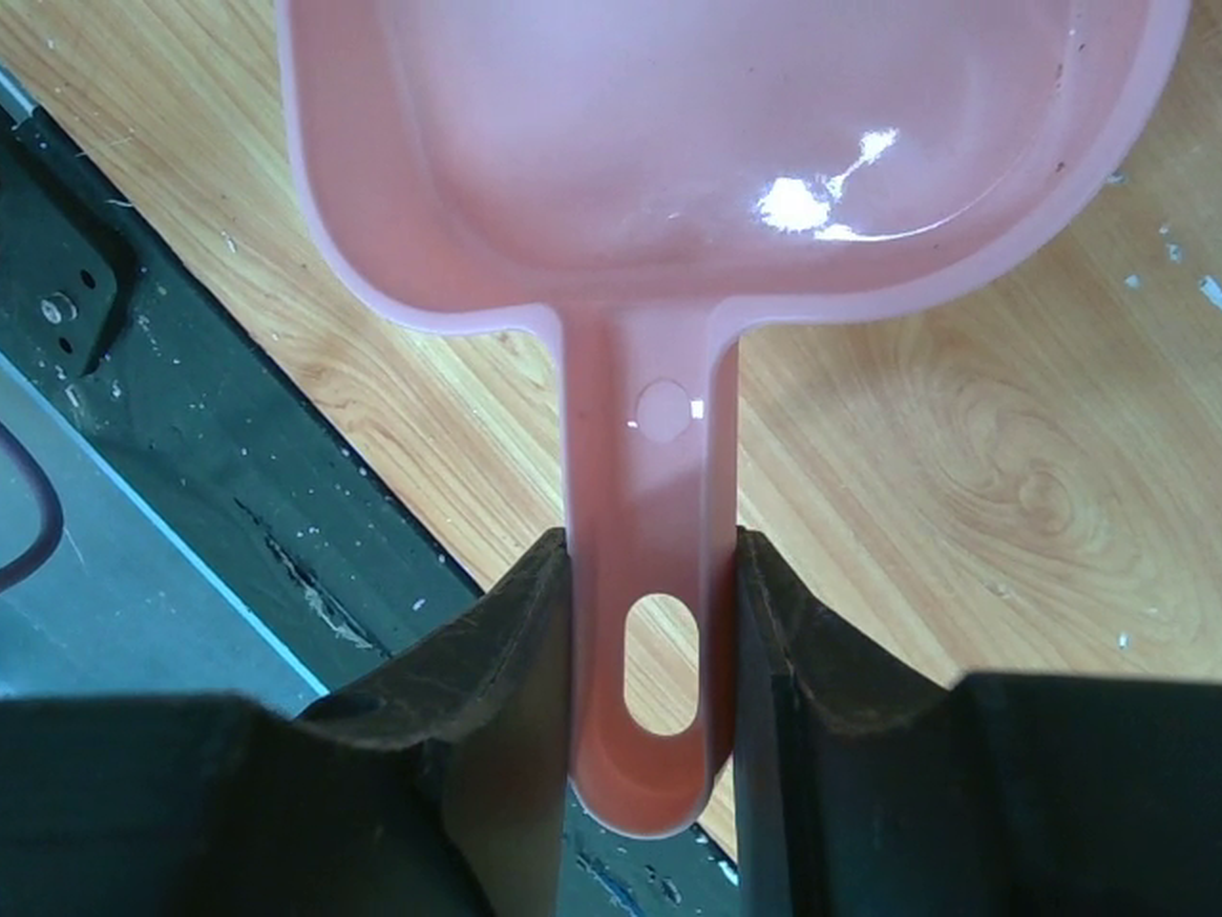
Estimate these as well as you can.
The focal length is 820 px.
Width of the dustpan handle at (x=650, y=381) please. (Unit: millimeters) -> ~24 mm
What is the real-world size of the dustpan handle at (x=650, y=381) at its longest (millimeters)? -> ~81 mm
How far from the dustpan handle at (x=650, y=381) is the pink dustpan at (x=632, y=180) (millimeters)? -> ~46 mm
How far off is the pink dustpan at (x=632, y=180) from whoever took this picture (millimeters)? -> ~148 mm
